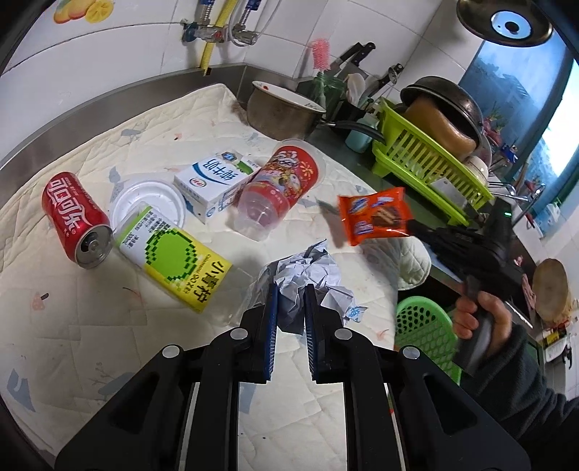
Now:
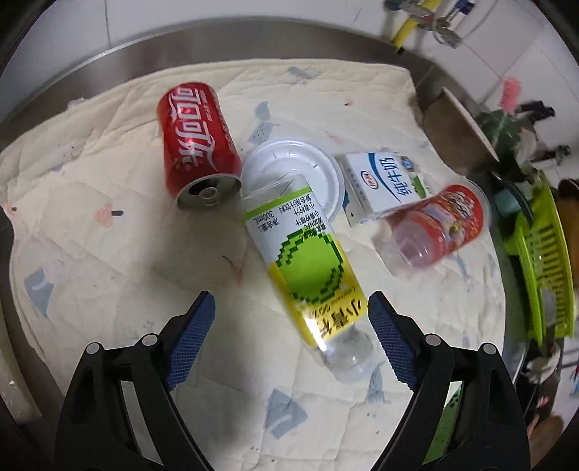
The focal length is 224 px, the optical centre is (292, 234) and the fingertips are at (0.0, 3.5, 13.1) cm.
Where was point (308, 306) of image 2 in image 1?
[181, 281]
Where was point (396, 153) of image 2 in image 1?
[217, 154]
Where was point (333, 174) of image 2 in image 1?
[173, 194]
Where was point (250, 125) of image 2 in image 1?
[109, 190]
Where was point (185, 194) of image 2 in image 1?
[79, 252]
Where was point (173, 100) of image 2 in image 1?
[50, 192]
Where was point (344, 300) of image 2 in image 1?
[206, 266]
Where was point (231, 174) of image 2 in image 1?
[101, 224]
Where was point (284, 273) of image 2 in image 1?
[155, 266]
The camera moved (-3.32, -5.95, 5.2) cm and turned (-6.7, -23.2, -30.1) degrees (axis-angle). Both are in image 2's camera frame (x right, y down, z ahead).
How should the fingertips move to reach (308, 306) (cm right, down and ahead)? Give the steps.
Same point in image 1: (181, 281)
Lens distortion: large, but it mostly cancels out here
Corrected for the turn = (181, 281) rotated by (6.7, 23.2, 30.1) degrees = (275, 219)
Shift in y = 219 − 306 = -87 px
Pixels from centre = 219 − 234 = -15 px
Depth = (focal length × move down − pixels from centre × move ahead) ÷ shift = (224 × (-5.95) − (-15) × 5.2) ÷ (-87) = (-1332.8 − (-78)) ÷ (-87) = -1254.8 ÷ (-87) = 14.4 cm
Right of the camera ≈ 1.1 cm
Down from the camera ≈ 4.8 cm
Offset = (right, down, depth) − fingertips = (1.1, 4.8, 14.4) − (0.0, 3.5, 13.1) = (1.1, 1.3, 1.3) cm
Would the fingertips close on that exact spot? maybe
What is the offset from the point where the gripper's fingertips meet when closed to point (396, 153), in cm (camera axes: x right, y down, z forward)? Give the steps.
Same point in image 1: (217, 154)
Lens distortion: too large to triangulate
Depth ≈ 22.5 cm
Right of the camera ≈ 12.0 cm
Down from the camera ≈ -9.2 cm
Offset = (right, down, depth) − fingertips = (12.0, -9.2, 22.5) − (0.0, 3.5, 13.1) = (12.0, -12.7, 9.4) cm
Would the fingertips close on that exact spot? no
